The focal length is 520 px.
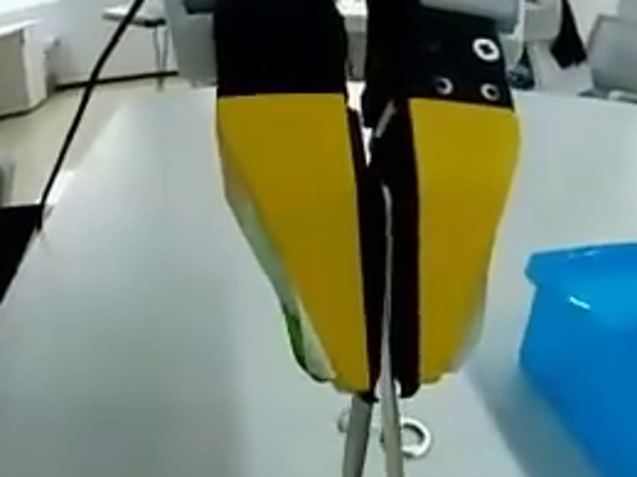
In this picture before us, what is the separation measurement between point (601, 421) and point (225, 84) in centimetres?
17.2

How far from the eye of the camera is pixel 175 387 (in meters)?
0.211

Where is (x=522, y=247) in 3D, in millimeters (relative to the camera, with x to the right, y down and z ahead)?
(133, 4, 322)

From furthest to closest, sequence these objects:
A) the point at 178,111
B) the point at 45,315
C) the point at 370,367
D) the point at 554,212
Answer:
the point at 178,111 → the point at 554,212 → the point at 45,315 → the point at 370,367

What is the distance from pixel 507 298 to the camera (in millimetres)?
270

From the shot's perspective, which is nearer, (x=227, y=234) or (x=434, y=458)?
(x=434, y=458)

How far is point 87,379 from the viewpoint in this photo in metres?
0.213

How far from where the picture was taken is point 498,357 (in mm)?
228

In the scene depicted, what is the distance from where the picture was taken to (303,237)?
7.7cm

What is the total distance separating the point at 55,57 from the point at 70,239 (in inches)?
179.26

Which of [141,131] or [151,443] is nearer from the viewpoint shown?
[151,443]

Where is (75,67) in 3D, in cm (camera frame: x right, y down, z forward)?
(-216.7, -153.1, 407.6)

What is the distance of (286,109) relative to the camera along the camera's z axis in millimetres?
80

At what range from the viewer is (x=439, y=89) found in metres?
0.087

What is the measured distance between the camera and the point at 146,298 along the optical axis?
0.882ft

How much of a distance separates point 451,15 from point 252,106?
44mm

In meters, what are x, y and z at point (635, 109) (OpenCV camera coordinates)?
(0.552, -0.244, 0.780)

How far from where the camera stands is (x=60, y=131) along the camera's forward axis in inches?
123.90

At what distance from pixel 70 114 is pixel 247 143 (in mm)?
4011

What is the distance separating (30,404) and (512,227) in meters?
0.313

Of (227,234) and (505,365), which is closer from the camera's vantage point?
(505,365)

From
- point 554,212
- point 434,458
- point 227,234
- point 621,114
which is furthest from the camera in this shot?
point 621,114

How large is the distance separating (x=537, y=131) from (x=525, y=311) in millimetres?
385
